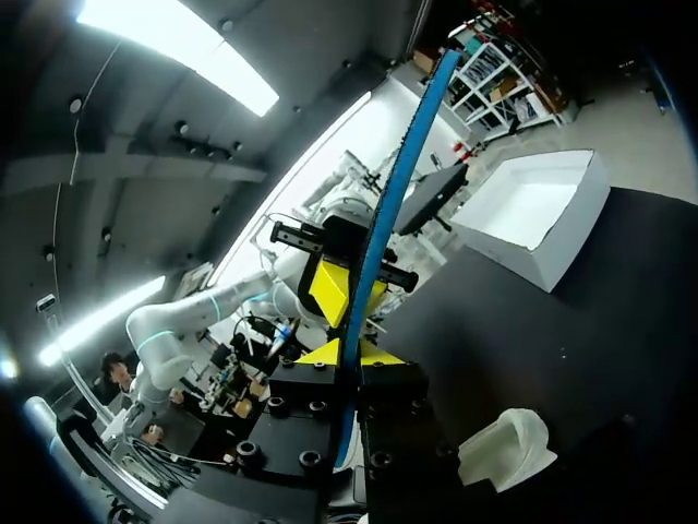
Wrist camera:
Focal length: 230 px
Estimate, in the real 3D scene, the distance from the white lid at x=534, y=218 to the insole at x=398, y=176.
0.56m
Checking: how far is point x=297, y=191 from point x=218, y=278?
2.83m
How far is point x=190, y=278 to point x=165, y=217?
1.44m
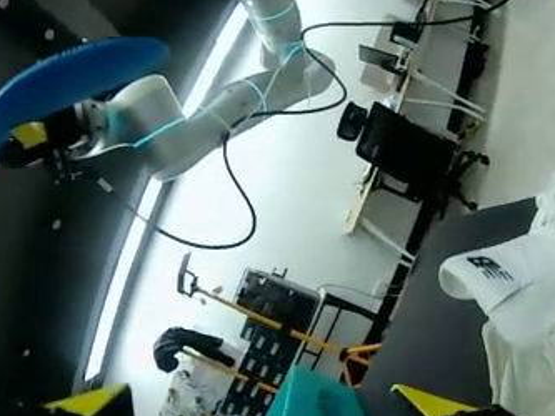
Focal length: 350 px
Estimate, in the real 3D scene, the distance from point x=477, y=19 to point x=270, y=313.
3.86m
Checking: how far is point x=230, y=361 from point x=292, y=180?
1.70m
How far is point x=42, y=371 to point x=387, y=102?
4.61m
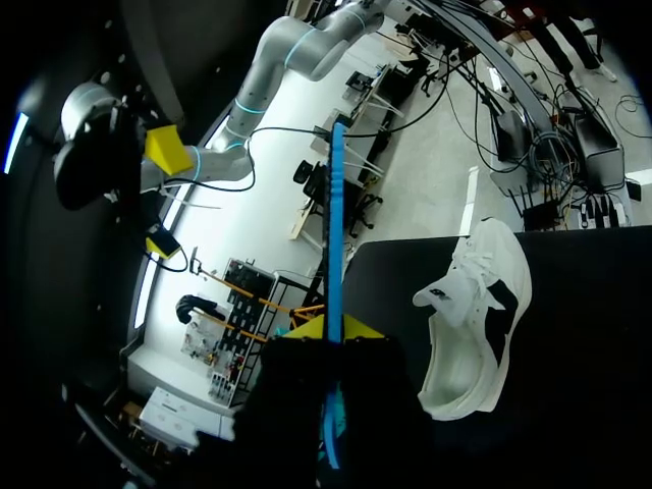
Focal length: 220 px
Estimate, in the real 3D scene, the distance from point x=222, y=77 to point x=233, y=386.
5.16m
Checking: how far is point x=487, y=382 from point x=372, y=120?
4.11m
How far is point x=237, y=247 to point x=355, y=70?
4.19m
